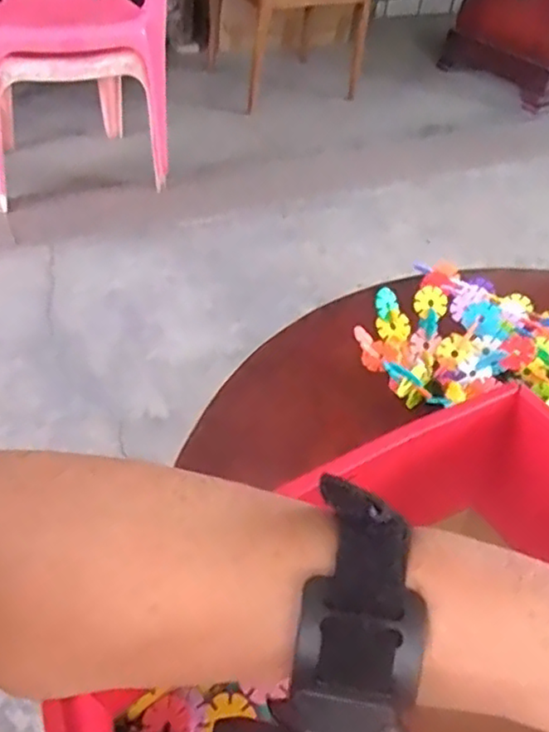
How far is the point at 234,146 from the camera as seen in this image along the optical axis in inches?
72.46

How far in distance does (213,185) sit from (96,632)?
1682 millimetres

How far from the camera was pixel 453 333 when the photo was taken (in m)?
0.61

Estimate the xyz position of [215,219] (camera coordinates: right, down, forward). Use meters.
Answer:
(-0.157, -0.386, 1.673)

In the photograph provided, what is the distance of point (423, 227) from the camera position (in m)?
1.78

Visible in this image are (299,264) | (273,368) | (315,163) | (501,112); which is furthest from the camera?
(501,112)

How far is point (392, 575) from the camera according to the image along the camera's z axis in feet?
0.64

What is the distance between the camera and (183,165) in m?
1.79

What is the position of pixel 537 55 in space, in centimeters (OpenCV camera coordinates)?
(85.1, -101.4, 212.1)

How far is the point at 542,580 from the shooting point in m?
0.19

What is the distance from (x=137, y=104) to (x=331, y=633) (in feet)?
5.99

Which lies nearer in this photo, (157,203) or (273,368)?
(273,368)

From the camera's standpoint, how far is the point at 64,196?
1647mm

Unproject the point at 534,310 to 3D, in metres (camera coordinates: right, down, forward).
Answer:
(0.262, -0.058, 0.674)

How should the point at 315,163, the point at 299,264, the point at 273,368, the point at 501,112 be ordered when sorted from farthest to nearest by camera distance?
1. the point at 501,112
2. the point at 315,163
3. the point at 299,264
4. the point at 273,368

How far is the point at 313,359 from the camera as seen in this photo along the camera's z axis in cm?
61.1

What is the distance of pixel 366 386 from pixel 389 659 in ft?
1.32

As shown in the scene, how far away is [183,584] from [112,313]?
120.8 cm

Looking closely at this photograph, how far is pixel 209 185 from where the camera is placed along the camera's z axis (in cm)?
177.0

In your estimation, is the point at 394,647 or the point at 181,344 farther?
the point at 181,344

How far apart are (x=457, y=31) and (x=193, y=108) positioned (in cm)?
106.4

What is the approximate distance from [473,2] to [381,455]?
2.39m

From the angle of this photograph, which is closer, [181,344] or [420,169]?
[181,344]
